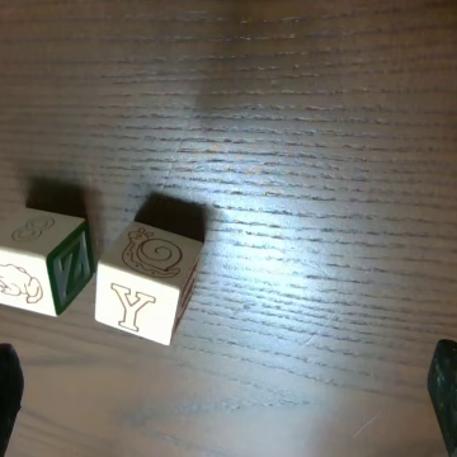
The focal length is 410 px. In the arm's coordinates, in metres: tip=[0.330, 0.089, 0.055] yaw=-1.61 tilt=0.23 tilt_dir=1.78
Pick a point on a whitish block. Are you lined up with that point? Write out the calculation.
Whitish block: pixel (146, 268)
Where the gripper would land: (258, 238)
Gap right in the image ≈ -0.035 m
Gap up in the image ≈ -0.002 m
Image right, in the arm's axes = (cos(yaw), sin(yaw)) = (cos(-1.61), sin(-1.61)) = (-0.039, -0.999)
Image up, in the arm's axes = (-sin(yaw), cos(yaw)) = (0.999, -0.039)
Move = gap right · image right + gap up · image up = -0.035 · (-0.039, -0.999) + (-0.002) · (0.999, -0.039) = (-0.001, 0.035) m
Goal = tip + move = (0.330, 0.089) + (-0.001, 0.035) = (0.329, 0.124) m
Distance to move = √((-0.001)² + 0.035²) = 0.035 m
Lined up (within 0.02 m)? 0.035 ≥ 0.02, so no
